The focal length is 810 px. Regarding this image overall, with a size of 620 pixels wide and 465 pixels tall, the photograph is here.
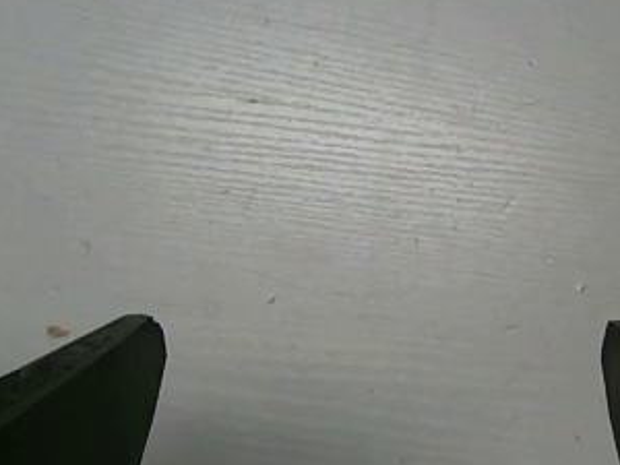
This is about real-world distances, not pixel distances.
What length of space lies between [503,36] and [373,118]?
0.06m

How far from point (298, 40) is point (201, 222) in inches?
2.87

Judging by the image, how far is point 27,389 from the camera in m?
0.11

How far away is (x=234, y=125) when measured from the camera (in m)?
0.29

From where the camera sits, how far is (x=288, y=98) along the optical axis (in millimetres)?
290

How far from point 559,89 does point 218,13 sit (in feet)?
0.42

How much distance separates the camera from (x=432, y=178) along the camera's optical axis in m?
0.29

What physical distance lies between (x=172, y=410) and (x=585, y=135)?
180 mm

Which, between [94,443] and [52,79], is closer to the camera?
[94,443]

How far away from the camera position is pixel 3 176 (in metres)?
0.28

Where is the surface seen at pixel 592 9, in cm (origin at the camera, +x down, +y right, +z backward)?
(-8.5, 10.8, -30.1)

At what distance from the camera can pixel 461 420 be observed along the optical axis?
0.29m

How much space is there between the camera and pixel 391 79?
0.962 ft

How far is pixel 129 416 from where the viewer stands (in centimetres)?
13.9

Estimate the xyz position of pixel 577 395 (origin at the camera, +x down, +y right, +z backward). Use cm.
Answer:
(6.1, 10.0, -29.2)

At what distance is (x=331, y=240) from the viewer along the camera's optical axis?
0.946 ft

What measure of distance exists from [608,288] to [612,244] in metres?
0.02

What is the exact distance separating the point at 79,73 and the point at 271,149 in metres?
0.07

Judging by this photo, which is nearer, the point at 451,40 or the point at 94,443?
the point at 94,443

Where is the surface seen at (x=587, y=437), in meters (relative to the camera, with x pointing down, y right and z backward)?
(0.076, 0.104, -0.291)

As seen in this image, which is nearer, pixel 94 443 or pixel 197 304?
pixel 94 443
